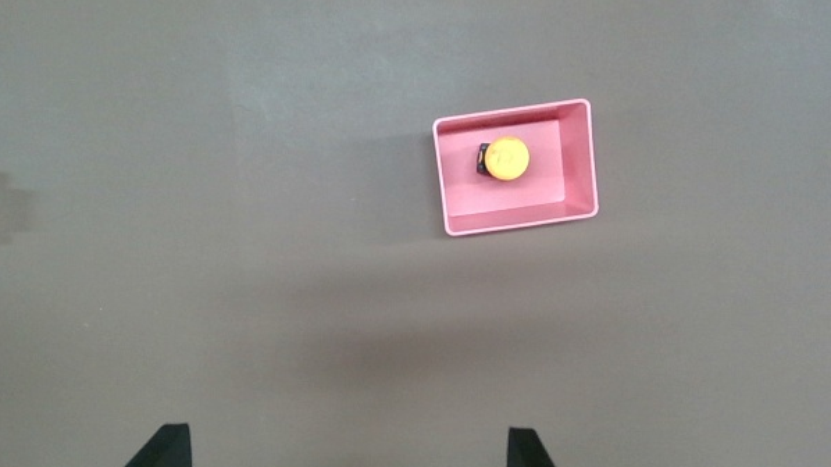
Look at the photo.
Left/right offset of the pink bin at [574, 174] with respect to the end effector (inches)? 7.9 inches right
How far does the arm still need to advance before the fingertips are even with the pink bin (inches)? 15.4 inches
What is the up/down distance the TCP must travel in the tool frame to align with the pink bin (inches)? 3.4 inches up
